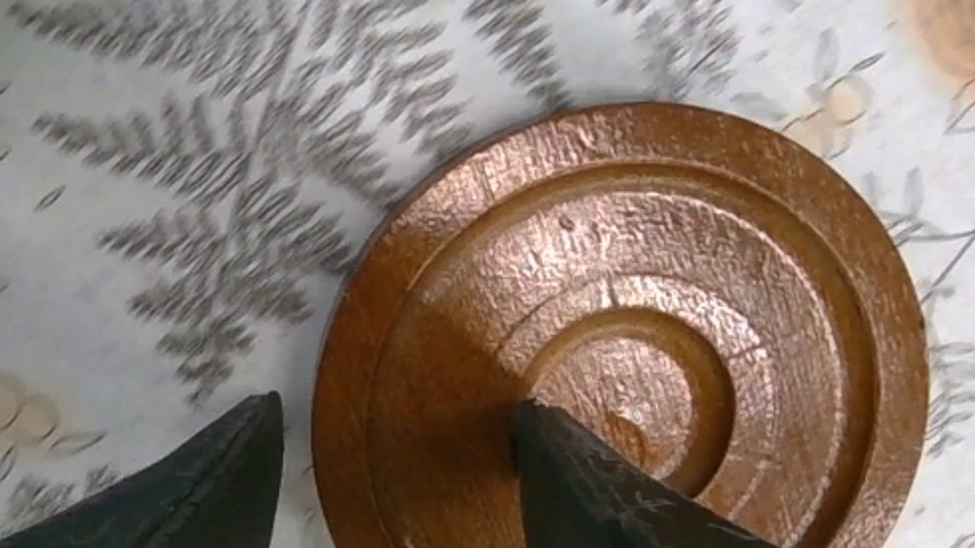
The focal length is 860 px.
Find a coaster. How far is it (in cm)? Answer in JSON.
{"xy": [641, 274], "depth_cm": 14.7}
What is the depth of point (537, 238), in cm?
14.6
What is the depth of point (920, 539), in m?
0.17
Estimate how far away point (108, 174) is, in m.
0.14
